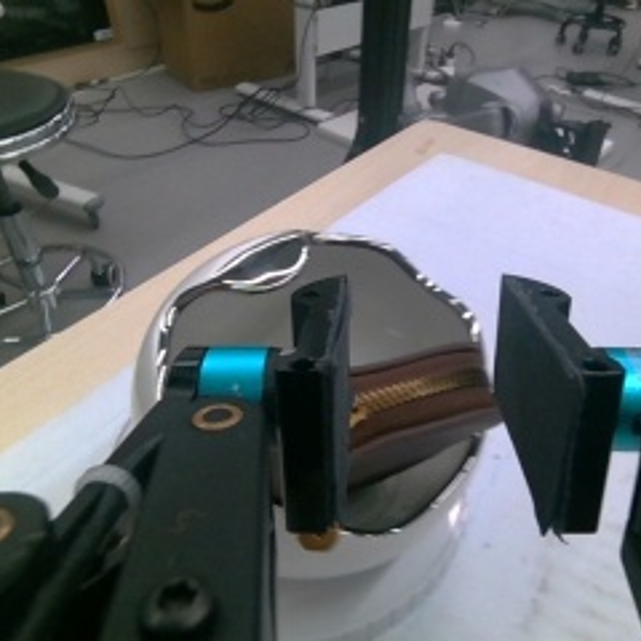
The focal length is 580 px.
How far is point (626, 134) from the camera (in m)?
2.272
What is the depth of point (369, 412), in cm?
15.4
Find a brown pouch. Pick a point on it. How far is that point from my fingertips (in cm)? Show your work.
Where the fingertips would meet: pixel (423, 359), depth ≈ 11.4 cm
Brown pouch: pixel (423, 393), depth ≈ 16.2 cm
Forward = object depth - fingertip depth = 16.2 - 11.4 = 4.8 cm
Right of the fingertips ≈ 0.4 cm
Down from the fingertips ≈ 1.3 cm
Straight-line distance = √(forward² + right² + down²) = √(4.8² + 0.4² + 1.3²) = 5.0 cm
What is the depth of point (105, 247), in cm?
146.6
